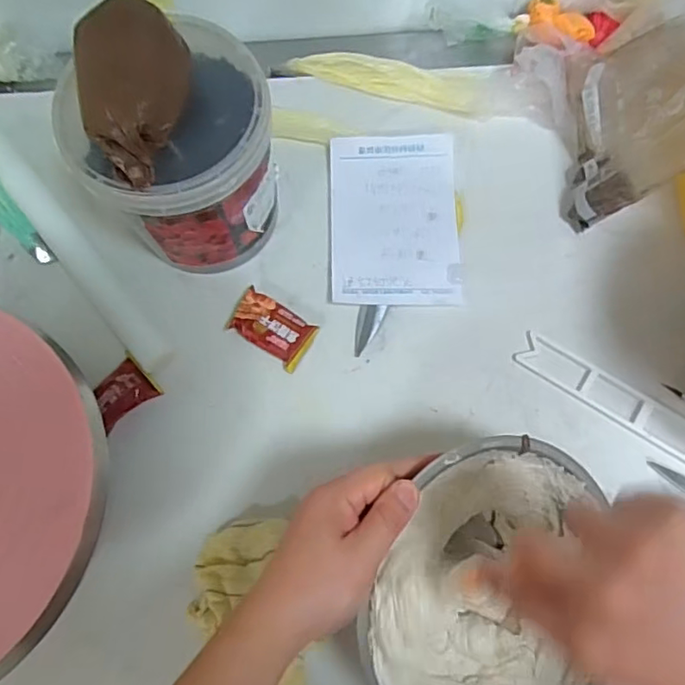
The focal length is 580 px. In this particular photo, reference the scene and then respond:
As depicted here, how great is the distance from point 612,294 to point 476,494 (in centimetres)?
28.6

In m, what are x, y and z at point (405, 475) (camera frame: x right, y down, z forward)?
(0.043, 0.093, 0.404)

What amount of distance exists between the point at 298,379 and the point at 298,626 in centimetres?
26.4

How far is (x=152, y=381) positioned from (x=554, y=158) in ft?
1.567

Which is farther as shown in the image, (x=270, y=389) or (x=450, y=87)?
(x=450, y=87)

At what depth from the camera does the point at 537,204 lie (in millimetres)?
618

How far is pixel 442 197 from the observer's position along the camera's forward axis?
61.1 cm

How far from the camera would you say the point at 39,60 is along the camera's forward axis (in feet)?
2.119

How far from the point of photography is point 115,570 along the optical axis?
48.4 centimetres

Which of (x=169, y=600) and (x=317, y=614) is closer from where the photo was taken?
(x=317, y=614)

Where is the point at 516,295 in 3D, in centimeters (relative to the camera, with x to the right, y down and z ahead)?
(17.5, -4.7, 58.9)

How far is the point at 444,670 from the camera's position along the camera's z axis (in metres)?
0.410

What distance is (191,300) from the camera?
586 millimetres

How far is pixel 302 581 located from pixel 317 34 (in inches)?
23.61

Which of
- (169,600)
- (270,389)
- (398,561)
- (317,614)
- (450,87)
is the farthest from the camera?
(450,87)

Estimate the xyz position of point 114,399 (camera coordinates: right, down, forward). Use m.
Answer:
(-0.212, 0.053, 0.541)

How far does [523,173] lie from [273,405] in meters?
0.360

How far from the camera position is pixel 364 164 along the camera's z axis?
619 millimetres

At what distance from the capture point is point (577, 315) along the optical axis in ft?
1.904

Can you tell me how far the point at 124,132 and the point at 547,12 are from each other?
0.500 meters

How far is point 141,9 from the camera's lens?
0.423 metres

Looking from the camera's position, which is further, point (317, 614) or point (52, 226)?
point (52, 226)

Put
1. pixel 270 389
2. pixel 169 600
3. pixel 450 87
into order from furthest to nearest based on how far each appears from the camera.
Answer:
pixel 450 87
pixel 270 389
pixel 169 600
